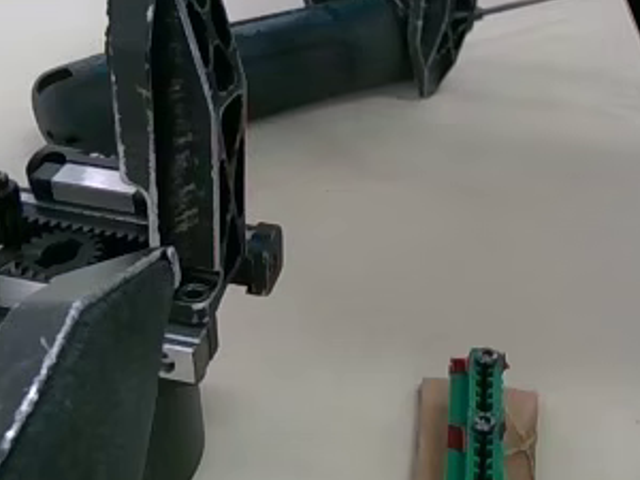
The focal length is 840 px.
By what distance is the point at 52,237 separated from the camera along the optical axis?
17.5 centimetres

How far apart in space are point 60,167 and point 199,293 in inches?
1.92

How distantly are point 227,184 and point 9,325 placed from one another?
0.252ft

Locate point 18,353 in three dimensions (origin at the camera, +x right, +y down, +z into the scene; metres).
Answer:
(-0.025, 0.009, 0.072)

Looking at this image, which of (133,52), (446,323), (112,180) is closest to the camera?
(133,52)

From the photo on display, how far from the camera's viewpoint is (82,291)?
0.262 ft

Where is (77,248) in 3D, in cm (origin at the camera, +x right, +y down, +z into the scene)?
(-4.9, 0.2, 17.5)

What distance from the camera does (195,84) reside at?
0.14 m

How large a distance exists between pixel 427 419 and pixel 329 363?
35 mm

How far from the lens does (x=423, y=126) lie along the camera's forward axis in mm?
339

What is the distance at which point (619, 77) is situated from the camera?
1.221 ft

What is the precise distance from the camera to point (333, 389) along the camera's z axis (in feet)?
0.75

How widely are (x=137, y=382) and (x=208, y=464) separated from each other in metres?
0.13

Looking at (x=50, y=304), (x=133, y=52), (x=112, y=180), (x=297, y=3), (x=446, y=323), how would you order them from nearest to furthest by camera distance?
1. (x=50, y=304)
2. (x=133, y=52)
3. (x=112, y=180)
4. (x=446, y=323)
5. (x=297, y=3)

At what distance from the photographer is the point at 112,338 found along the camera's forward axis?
0.08 m

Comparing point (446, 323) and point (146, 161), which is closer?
point (146, 161)

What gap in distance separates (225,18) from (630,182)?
20.9cm

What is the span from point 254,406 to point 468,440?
6.1 cm

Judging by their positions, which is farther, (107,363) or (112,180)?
(112,180)

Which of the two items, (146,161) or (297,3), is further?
(297,3)

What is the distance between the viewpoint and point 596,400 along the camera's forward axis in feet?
0.73

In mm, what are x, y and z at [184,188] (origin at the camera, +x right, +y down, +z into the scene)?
(-23, -9, 146)

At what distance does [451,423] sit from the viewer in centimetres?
20.1
